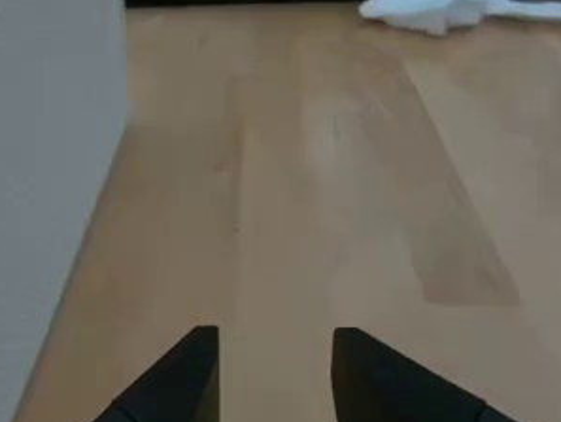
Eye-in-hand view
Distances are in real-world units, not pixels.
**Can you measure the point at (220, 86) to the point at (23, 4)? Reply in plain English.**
The point at (23, 4) lies at a distance from the point at (220, 86) of about 28.1cm.

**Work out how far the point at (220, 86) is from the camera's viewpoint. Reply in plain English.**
The z-distance from the camera to the point at (220, 86) is 48.3cm.

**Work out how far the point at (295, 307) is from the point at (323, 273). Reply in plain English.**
A straight line from the point at (295, 307) to the point at (323, 273) would be 2.9cm long.

